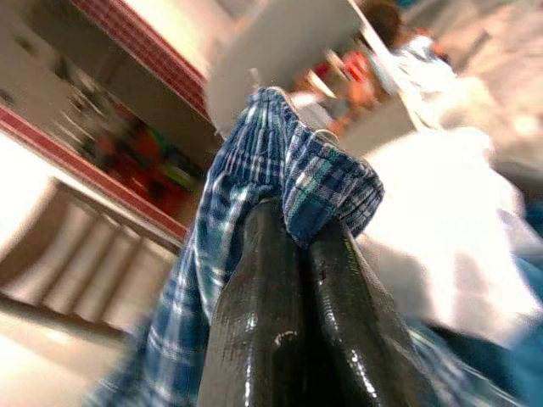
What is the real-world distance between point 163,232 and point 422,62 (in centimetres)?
112.0

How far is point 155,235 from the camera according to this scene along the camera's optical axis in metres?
1.132

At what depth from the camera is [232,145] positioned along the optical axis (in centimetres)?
12.6

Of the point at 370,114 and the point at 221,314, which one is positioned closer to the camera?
the point at 221,314

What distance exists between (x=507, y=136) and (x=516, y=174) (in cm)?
87.9

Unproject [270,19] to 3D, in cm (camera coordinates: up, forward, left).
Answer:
(41.5, 77.3, 0.9)

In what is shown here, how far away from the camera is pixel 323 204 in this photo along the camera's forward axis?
76mm

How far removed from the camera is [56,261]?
965 mm

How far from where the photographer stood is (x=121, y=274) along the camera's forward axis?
101.7cm

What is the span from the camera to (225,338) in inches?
2.31

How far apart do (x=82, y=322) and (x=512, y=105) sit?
53.49 inches

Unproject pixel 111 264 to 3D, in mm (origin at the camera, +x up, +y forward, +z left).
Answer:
(-189, 1054, 501)

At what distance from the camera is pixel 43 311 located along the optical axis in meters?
0.892

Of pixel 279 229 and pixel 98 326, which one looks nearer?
pixel 279 229

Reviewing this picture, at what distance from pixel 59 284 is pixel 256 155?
104.4cm

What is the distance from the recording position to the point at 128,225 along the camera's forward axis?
112.1cm

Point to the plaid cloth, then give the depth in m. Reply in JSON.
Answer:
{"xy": [323, 182], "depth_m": 0.076}

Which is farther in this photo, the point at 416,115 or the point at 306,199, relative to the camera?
the point at 416,115
